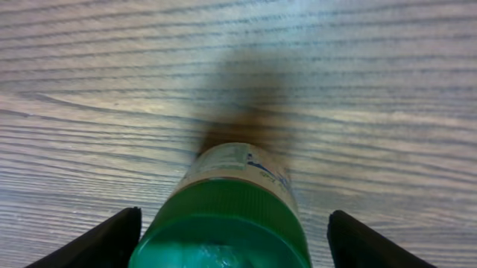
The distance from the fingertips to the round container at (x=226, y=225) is 0.02m.
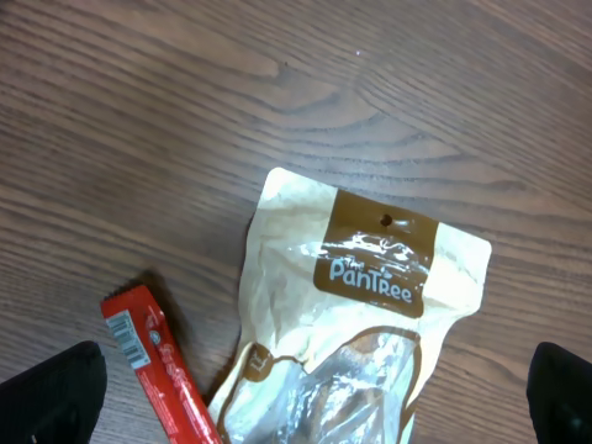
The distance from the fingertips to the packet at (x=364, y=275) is 0.14m.
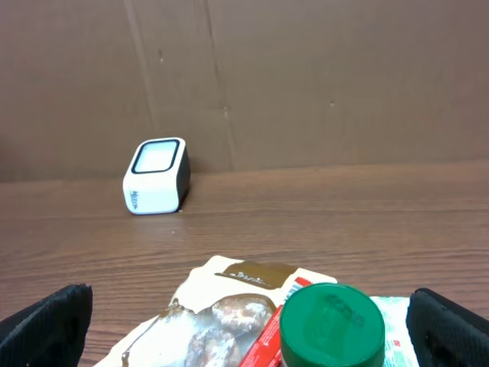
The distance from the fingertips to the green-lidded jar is 0.14m.
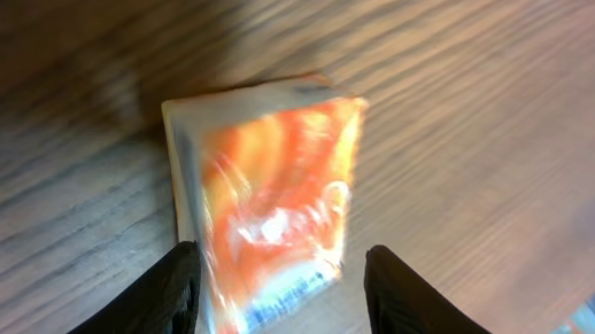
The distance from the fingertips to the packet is 0.03m.
